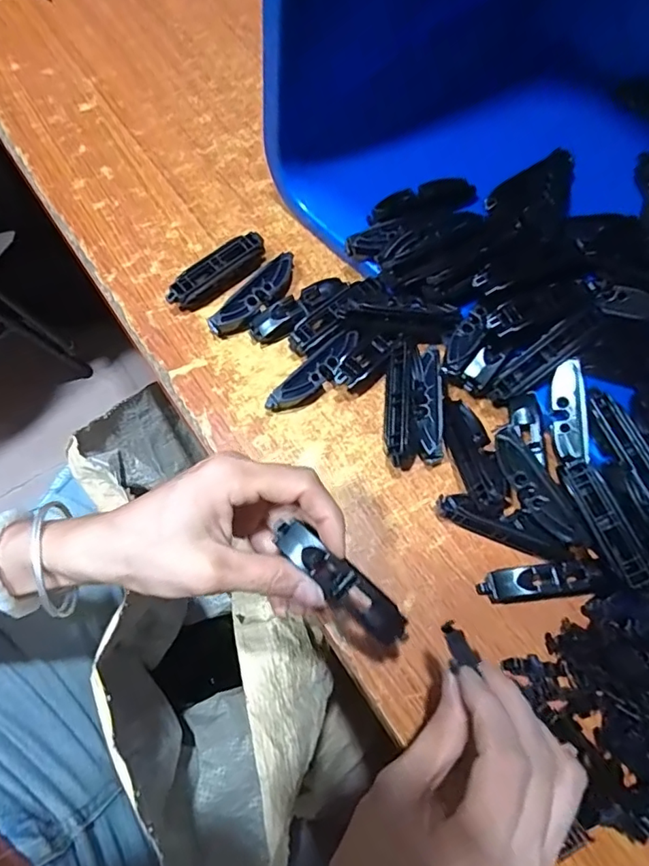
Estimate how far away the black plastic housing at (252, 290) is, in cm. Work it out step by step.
Edges: (212, 333), (293, 260)
Real span ≈ 7.6 cm
Apparent span = √((293 − 212)² + (333 − 260)²) = 109 px
Focal length ≈ 520 px
Distance from the camera = focal length × real span ÷ apparent span = 520 × 7.6 ÷ 109 = 36.3 cm
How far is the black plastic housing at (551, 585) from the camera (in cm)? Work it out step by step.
Edges: (476, 590), (607, 576)
Real span ≈ 7.7 cm
Apparent span = √((607 − 476)² + (590 − 576)²) = 132 px
Distance from the camera = focal length × real span ÷ apparent span = 520 × 7.7 ÷ 132 = 30.3 cm
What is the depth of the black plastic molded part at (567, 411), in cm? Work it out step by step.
Edges: (564, 362), (573, 460)
Real span ≈ 6.0 cm
Apparent span = √((573 − 564)² + (460 − 362)²) = 98 px
Distance from the camera = focal length × real span ÷ apparent span = 520 × 6.0 ÷ 98 = 31.8 cm
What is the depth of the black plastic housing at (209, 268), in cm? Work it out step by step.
Edges: (169, 304), (263, 239)
Real span ≈ 8.1 cm
Apparent span = √((263 − 169)² + (304 − 239)²) = 114 px
Distance from the camera = focal length × real span ÷ apparent span = 520 × 8.1 ÷ 114 = 36.9 cm
